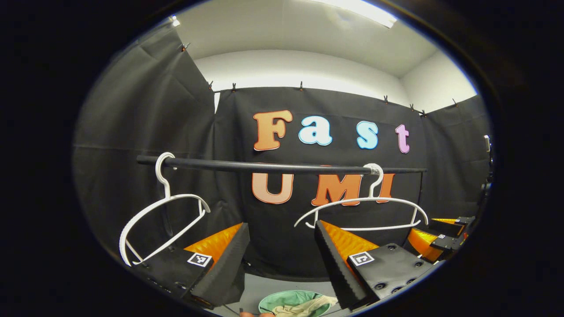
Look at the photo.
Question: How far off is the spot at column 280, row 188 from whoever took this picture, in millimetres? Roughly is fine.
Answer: 941

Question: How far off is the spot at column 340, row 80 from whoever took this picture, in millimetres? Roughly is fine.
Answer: 1059

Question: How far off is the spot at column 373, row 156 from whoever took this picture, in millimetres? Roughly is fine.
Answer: 891

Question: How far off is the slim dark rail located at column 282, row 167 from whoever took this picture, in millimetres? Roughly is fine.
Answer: 243

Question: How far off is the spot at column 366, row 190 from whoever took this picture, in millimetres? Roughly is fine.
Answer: 864

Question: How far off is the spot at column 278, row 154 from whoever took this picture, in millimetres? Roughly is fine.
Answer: 973

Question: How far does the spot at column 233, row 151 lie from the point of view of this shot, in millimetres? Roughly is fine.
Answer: 1041

